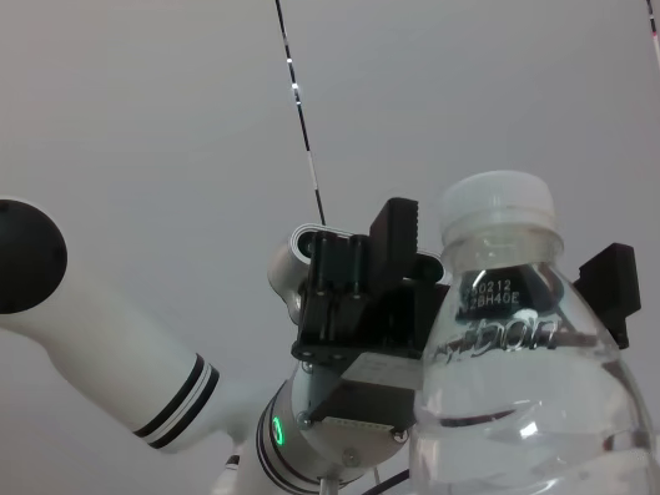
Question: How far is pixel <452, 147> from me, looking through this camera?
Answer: 0.832 meters

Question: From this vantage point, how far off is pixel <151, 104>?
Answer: 0.803 meters

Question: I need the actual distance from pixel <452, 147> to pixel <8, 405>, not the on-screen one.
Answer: 0.541 meters

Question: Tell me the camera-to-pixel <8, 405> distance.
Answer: 0.797 meters

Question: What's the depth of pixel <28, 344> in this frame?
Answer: 0.798 meters

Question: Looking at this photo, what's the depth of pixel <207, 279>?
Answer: 0.815 meters

